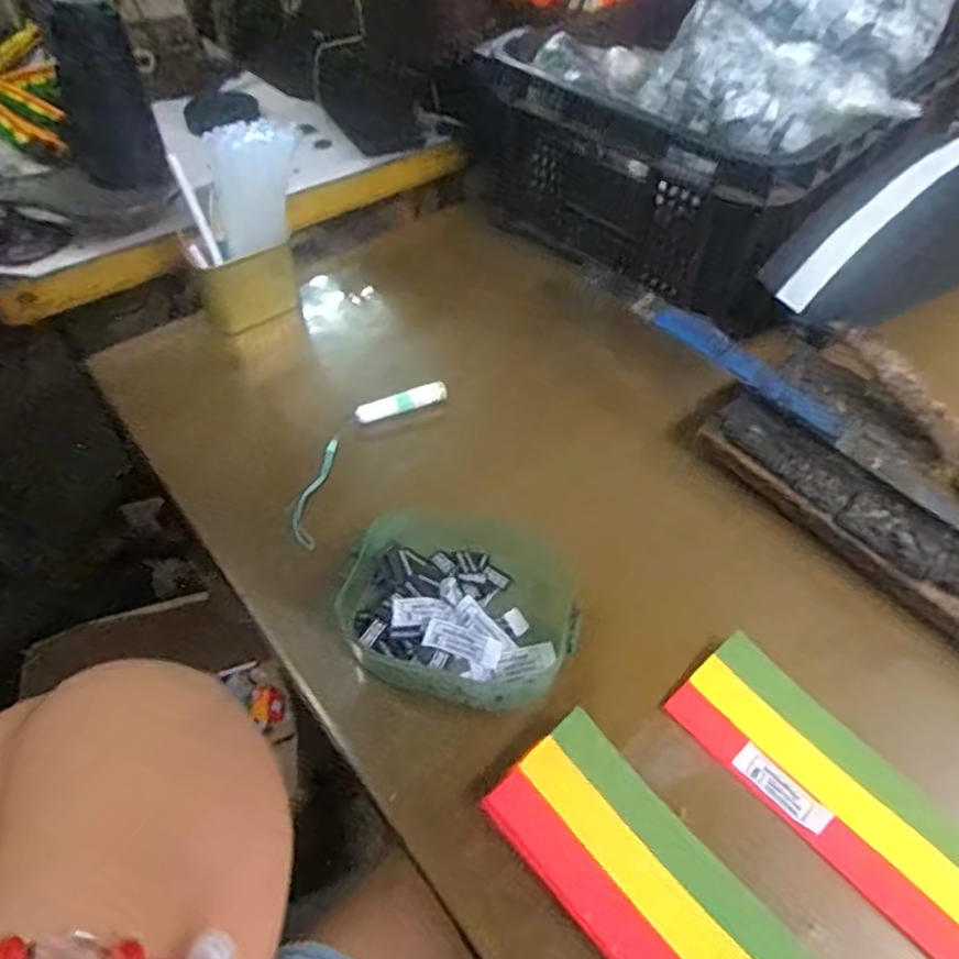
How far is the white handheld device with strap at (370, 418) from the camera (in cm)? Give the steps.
Edge pixels: (440, 381), (295, 541)
True span ≈ 19.0 cm
Apparent span = sqrt((440 - 295)^2 + (541 - 381)^2) = 216 px
Focal length ≈ 680 px
Depth = focal length * true span / apparent span = 680 * 19.0 / 216 = 59.8 cm
